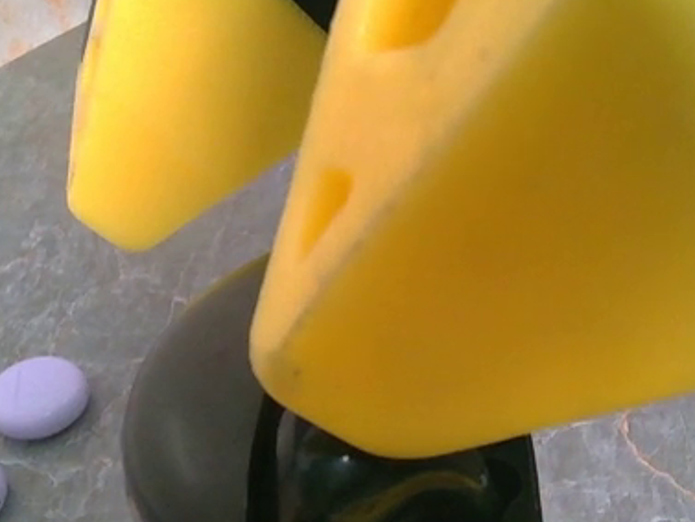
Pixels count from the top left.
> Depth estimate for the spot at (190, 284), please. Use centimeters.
48.1 cm
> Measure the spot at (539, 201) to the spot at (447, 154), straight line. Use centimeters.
0.5 cm
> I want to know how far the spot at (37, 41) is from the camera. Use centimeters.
80.9 cm
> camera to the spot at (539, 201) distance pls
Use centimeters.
3.6 cm
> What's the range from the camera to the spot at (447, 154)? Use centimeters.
3.6 cm
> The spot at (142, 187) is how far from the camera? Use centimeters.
13.5 cm
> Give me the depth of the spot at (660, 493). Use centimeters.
34.4 cm
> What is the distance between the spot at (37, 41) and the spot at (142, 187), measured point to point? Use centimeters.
76.2 cm
